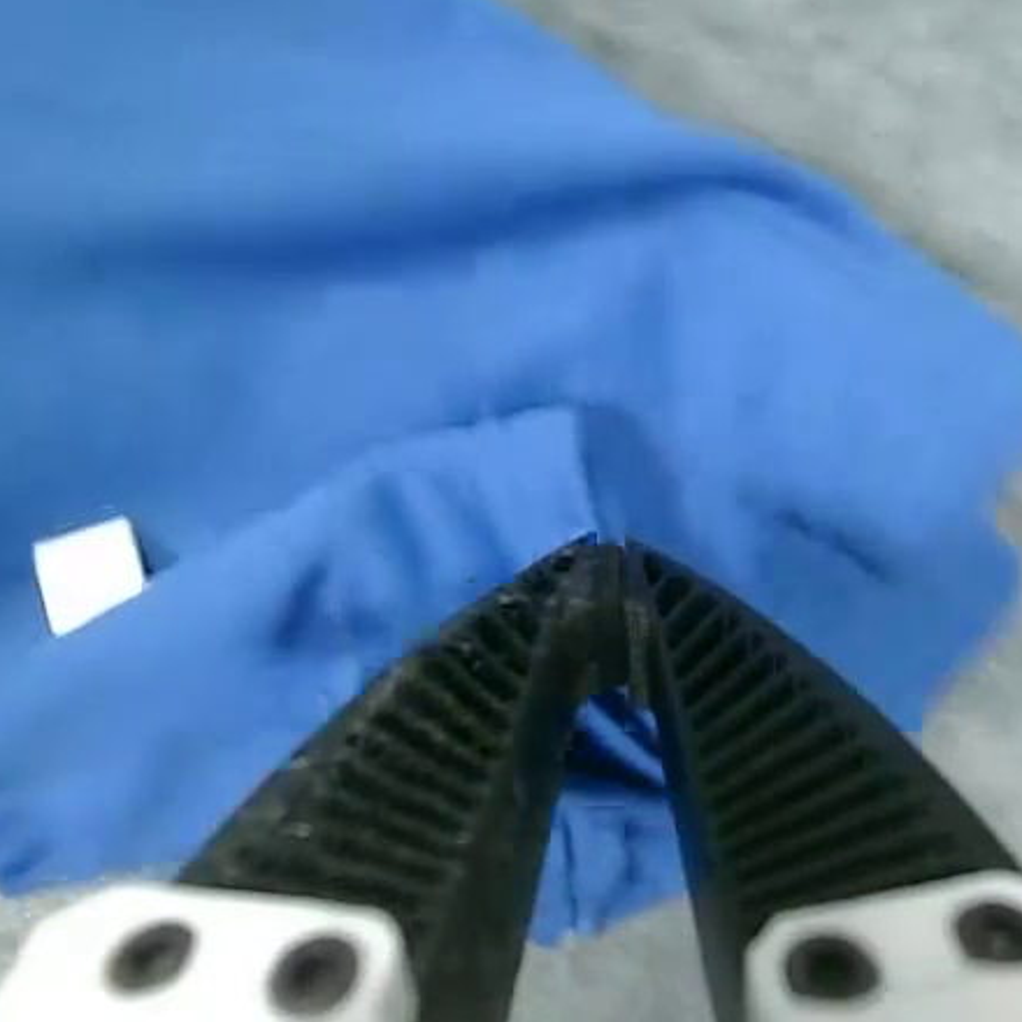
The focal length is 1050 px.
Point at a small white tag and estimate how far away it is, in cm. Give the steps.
Position in the image: (89, 572)
Edge pixels: (39, 591), (141, 558)
Span in pixels = sqrt((141 - 39)^2 + (591 - 558)^2) = 107 px
Real span ≈ 1.6 cm
Depth = focal length * real span / span in pixels = 1050 * 1.6 / 107 = 15.7 cm
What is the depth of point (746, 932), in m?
0.080
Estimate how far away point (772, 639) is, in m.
0.111
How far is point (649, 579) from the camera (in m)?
0.126
